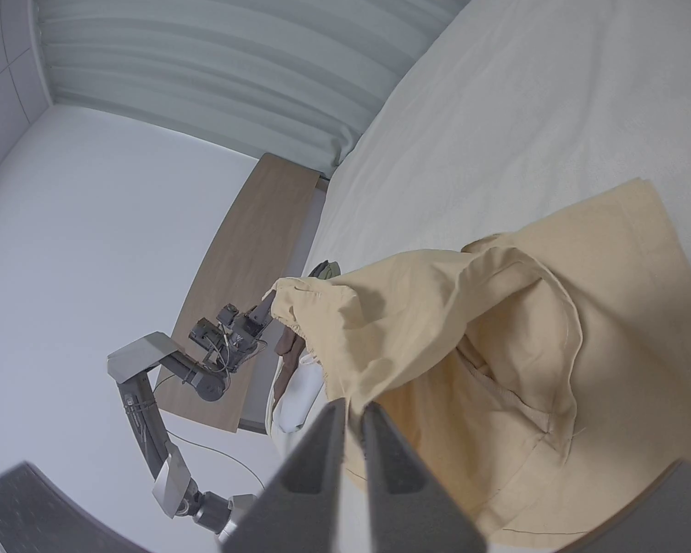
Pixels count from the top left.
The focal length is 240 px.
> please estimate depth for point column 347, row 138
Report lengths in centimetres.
~124.5 centimetres
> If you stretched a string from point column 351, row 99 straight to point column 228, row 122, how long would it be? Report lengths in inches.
~28.6 inches
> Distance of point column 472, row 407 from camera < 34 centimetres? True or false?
true
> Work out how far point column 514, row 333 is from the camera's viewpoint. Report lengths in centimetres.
~13.9 centimetres
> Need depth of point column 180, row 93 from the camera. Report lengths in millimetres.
~986 millimetres
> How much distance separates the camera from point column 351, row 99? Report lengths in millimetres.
~1041 millimetres
